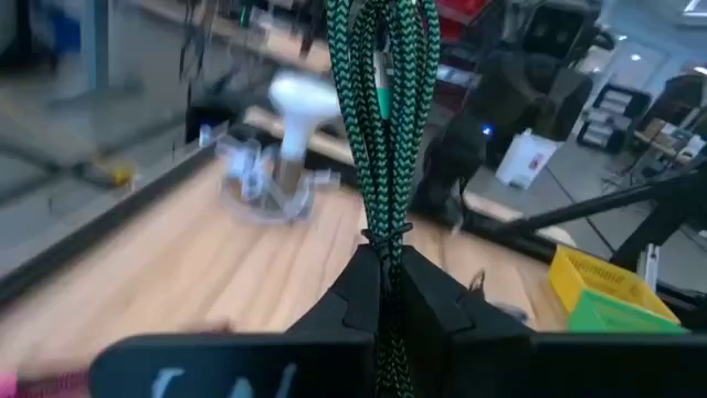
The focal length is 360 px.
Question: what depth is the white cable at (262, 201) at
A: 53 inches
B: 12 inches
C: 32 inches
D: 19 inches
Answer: D

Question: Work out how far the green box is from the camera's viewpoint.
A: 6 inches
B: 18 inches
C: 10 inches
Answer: B

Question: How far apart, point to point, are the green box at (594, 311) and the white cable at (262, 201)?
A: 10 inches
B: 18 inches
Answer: B

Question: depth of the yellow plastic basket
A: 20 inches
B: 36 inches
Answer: A

